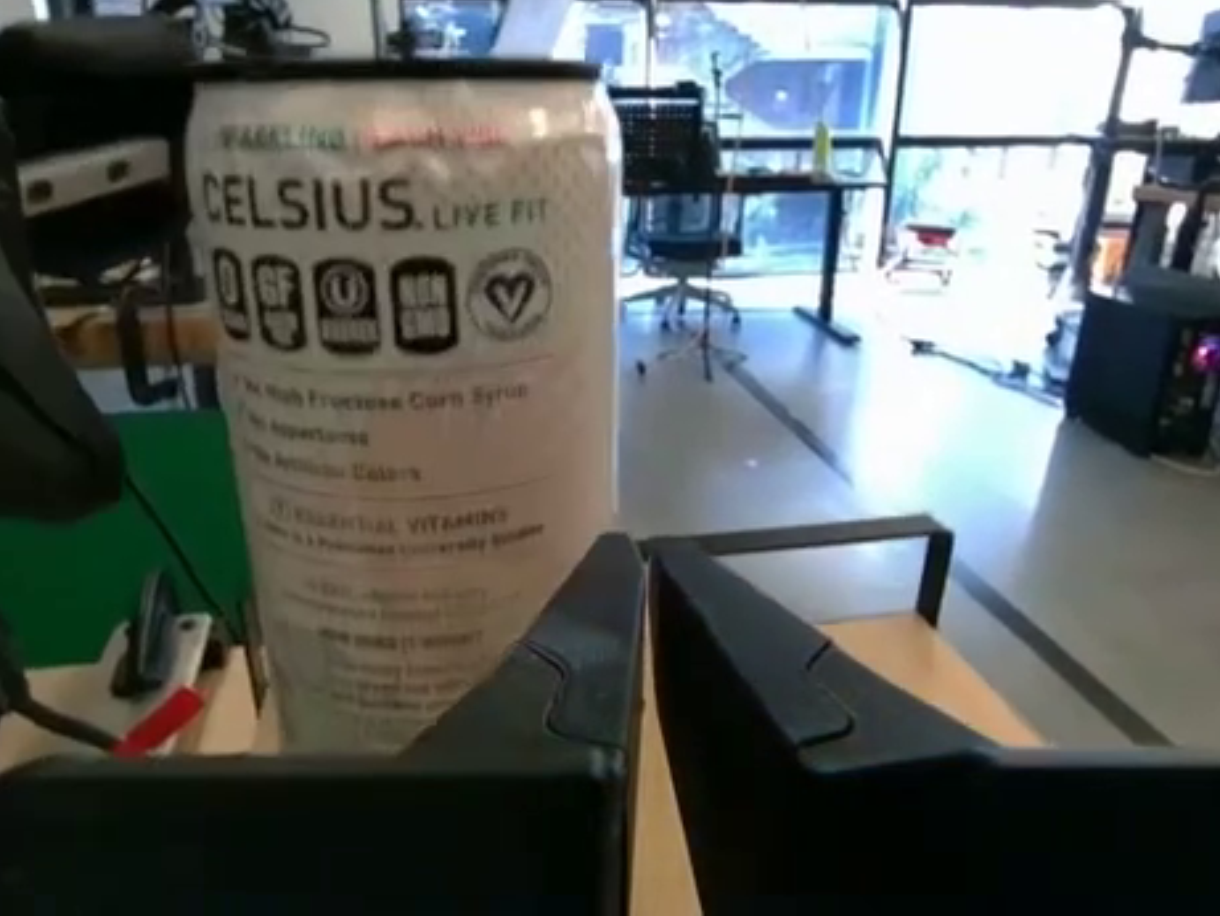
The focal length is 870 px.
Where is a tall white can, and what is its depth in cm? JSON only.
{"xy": [406, 183], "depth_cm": 9.6}
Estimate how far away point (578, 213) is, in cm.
10.4
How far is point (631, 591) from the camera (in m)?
0.09
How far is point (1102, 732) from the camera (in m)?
1.62
